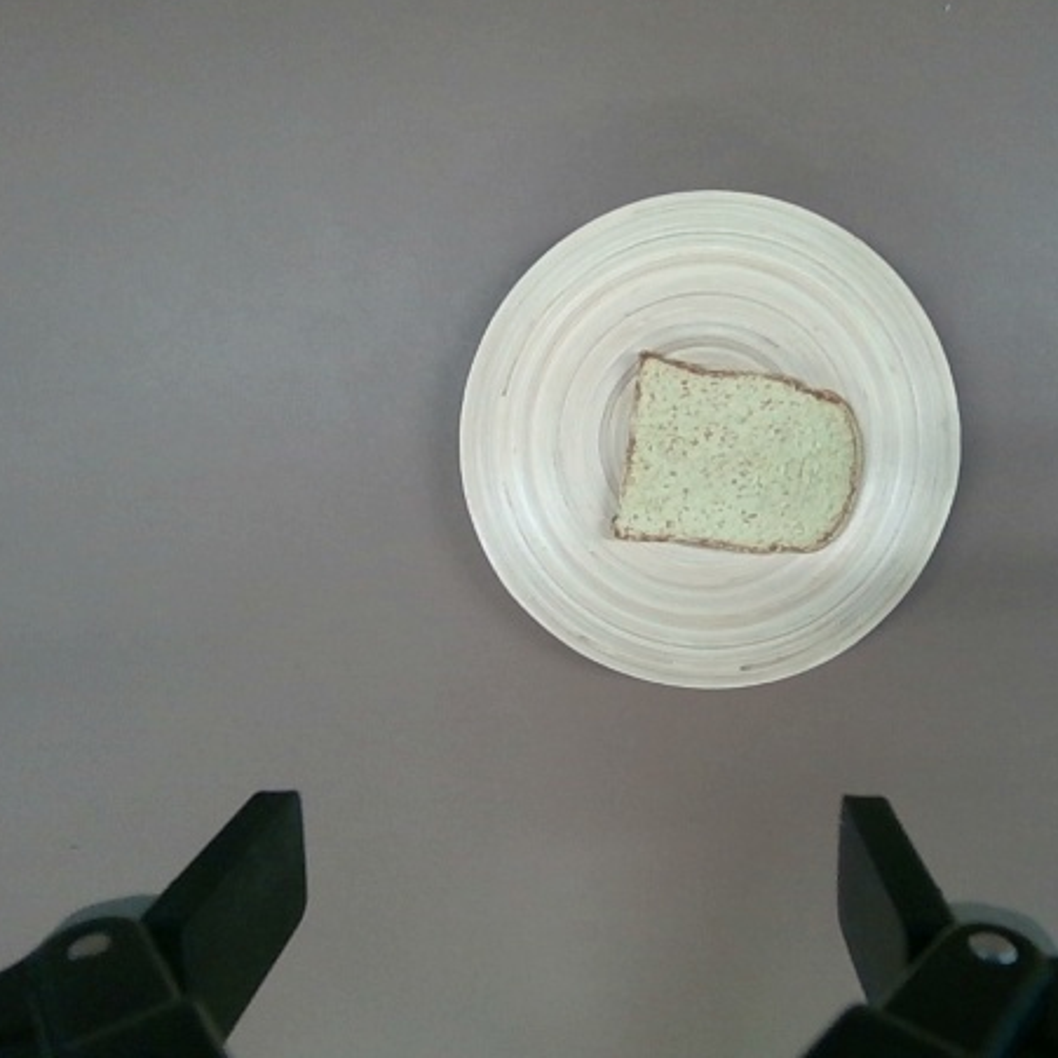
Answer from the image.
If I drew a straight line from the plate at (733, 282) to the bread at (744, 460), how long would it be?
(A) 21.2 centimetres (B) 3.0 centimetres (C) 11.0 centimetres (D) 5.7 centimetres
C
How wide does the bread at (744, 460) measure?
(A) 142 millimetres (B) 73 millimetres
A
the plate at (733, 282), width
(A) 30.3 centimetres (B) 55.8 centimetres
A
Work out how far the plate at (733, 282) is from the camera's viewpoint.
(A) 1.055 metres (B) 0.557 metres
B
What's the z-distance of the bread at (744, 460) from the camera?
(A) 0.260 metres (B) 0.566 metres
B
